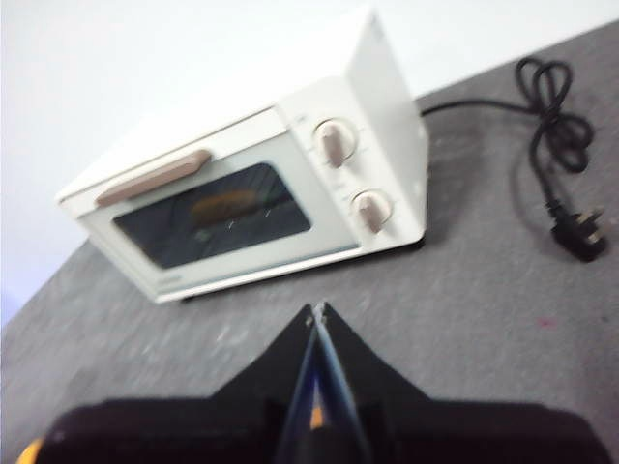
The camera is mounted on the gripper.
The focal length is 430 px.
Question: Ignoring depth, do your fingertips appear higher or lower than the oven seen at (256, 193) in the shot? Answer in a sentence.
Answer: In the shot, the fingertips appear lower than the oven seen at (256, 193).

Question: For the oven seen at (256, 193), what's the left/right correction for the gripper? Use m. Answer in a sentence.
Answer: To line the gripper up with the oven seen at (256, 193), it needs to move 0.057 m left.

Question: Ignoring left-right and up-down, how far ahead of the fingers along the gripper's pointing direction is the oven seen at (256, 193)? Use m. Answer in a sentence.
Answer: The gripper's remaining advance to be level with the oven seen at (256, 193) is 0.285 m.

